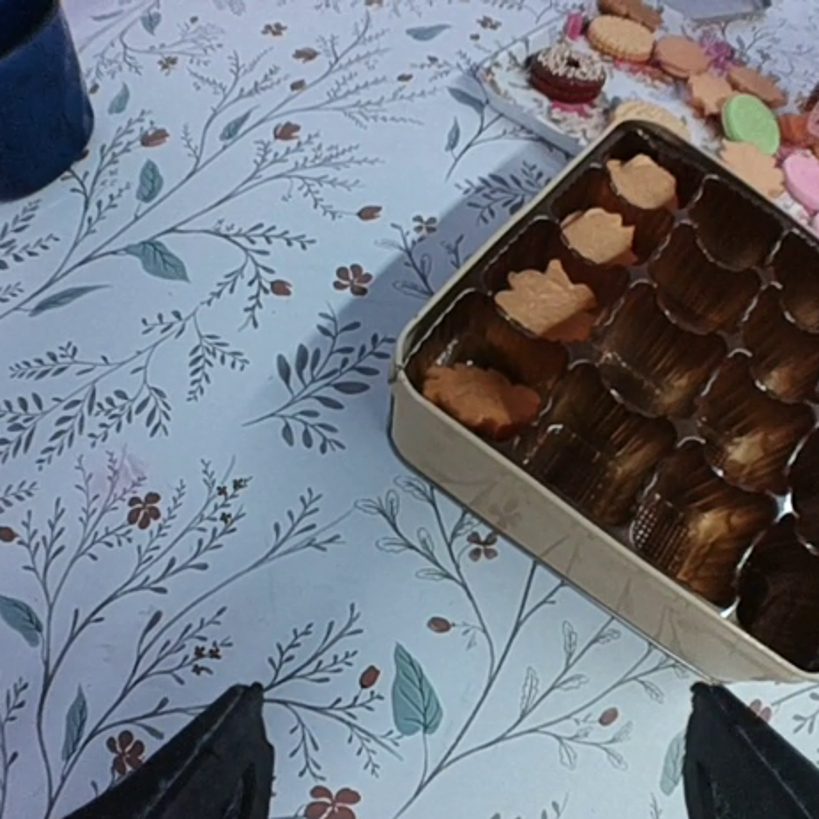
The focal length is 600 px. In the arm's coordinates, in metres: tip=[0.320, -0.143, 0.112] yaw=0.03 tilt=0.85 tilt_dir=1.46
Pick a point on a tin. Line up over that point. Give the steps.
Tin: pixel (533, 513)
Going straight down, the gripper lands at: (425, 688)
Error right in the picture ~ 0.029 m
Error up in the picture ~ 0.055 m
Picture right, in the arm's axes = (cos(yaw), sin(yaw)) = (cos(0.03), sin(0.03)) = (1.000, 0.030)
Picture up, in the arm's axes = (-sin(yaw), cos(yaw)) = (-0.030, 1.000)
Move = error right * picture right + error up * picture up = 0.029 * (1.000, 0.030) + 0.055 * (-0.030, 1.000) = (0.027, 0.056) m
Target = tip + move = (0.320, -0.143) + (0.027, 0.056) = (0.347, -0.087) m
Distance to move = sqrt(0.027**2 + 0.056**2) = 0.062 m
Lined up before moving (within 0.02 m)? 0.062 >= 0.02, so no
